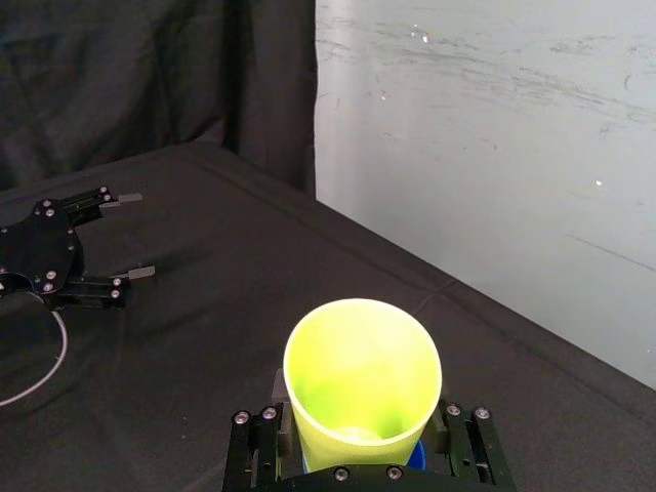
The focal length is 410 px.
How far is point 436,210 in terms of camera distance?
2.523ft

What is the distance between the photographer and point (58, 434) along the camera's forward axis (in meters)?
0.305

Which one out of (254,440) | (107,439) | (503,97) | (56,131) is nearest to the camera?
(254,440)

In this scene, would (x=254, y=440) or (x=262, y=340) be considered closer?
(x=254, y=440)

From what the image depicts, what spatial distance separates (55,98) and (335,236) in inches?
19.04

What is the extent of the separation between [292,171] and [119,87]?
1.096 feet

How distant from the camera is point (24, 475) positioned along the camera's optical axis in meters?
0.282

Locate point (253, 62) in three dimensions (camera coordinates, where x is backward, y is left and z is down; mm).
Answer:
(-751, 147, -357)

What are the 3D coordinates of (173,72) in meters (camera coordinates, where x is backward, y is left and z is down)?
(-0.675, 0.267, -0.304)

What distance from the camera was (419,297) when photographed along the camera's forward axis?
1.382ft

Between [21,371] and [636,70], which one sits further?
[636,70]

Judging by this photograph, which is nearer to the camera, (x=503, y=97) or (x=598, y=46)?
(x=598, y=46)

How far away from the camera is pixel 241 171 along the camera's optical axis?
0.667 metres

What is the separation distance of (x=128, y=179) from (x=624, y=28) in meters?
0.703

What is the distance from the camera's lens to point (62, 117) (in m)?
0.624

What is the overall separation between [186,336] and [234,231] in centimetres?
18.0

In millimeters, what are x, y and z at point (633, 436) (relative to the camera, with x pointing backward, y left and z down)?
(-298, -225, 137)

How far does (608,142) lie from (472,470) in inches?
20.60

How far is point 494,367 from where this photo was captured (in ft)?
1.146

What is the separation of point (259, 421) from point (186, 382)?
0.219 meters

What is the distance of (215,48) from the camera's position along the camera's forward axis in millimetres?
691

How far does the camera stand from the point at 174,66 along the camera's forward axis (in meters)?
0.670

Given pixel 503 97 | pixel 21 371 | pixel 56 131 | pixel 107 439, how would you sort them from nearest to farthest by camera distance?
pixel 107 439
pixel 21 371
pixel 503 97
pixel 56 131
